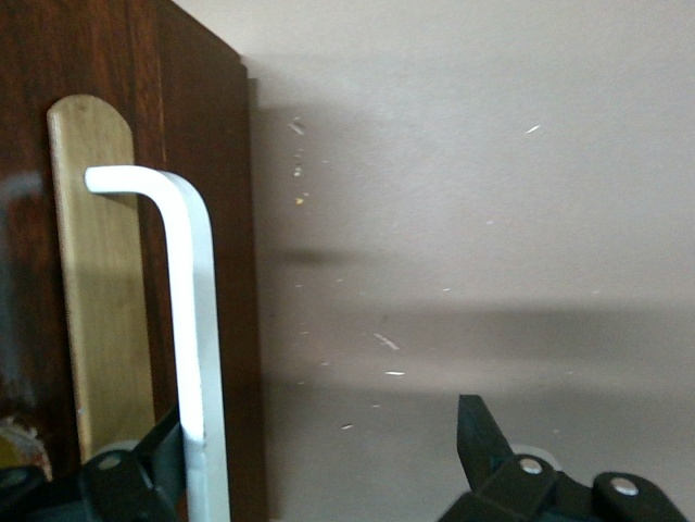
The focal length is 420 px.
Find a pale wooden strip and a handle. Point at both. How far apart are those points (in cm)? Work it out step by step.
Pale wooden strip: at (90, 135), depth ≈ 14.3 cm
Handle: at (179, 203), depth ≈ 12.4 cm
Difference across the image ≈ 4.7 cm
Depth difference = 14.3 − 12.4 = 1.9 cm
Straight-line distance = √(difference across the image² + depth difference²) = √(4.7² + 1.9²) = 5.1 cm
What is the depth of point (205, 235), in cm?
13.1
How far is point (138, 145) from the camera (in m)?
0.165
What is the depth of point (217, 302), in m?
0.225
